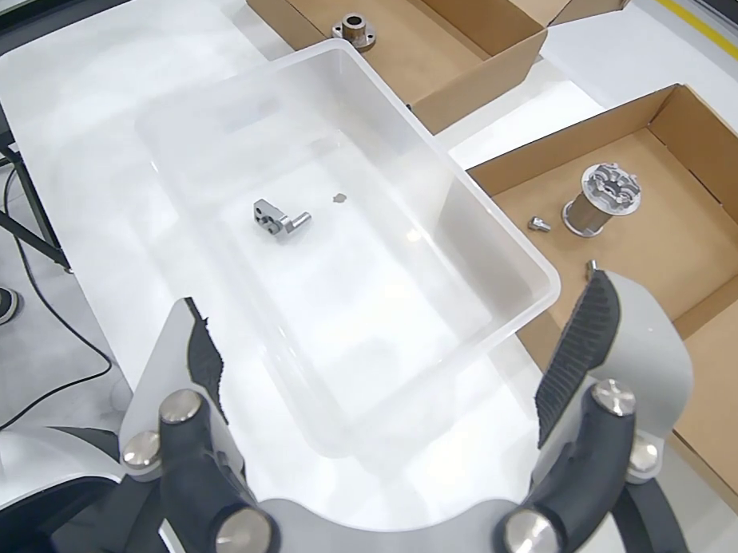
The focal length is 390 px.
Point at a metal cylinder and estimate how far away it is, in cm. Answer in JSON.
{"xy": [610, 190], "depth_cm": 34.9}
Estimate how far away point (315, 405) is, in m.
0.313
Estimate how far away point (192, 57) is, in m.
0.448
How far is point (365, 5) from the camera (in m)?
0.505
